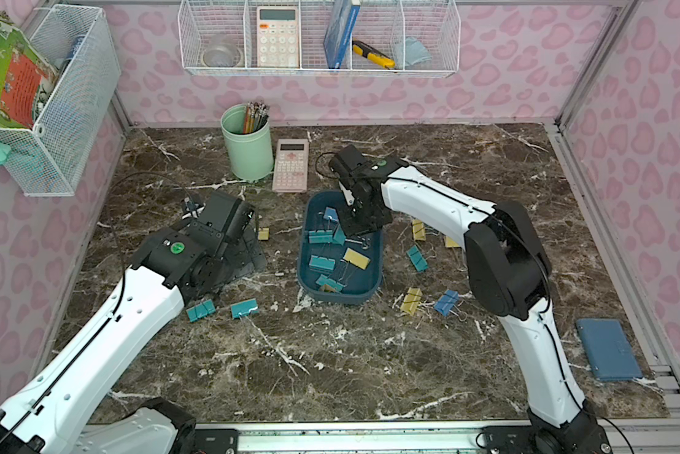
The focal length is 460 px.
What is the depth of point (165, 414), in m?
0.652
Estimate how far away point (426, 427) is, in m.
0.785
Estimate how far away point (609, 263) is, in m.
0.991
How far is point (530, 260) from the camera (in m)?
0.597
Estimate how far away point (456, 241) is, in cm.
62.9
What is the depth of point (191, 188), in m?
1.105
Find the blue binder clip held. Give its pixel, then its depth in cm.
(444, 304), 89.7 cm
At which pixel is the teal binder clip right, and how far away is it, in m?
(420, 262), 0.959 m
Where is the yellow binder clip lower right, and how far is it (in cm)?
(413, 295), 91.4 cm
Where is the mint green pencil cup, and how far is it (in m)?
(249, 155), 1.097 m
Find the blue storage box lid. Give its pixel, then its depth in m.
(608, 349), 0.829 m
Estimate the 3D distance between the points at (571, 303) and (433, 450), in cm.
39.9
